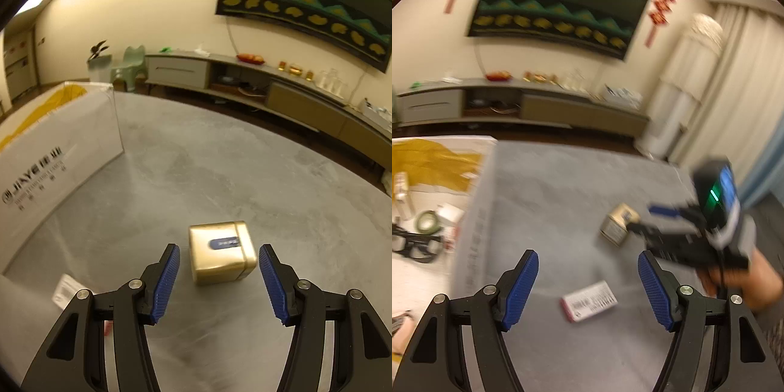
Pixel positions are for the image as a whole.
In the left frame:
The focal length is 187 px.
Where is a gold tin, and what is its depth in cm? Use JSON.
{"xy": [222, 253], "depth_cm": 14.7}
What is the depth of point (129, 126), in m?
0.337
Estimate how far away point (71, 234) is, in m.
0.179
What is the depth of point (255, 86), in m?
1.365
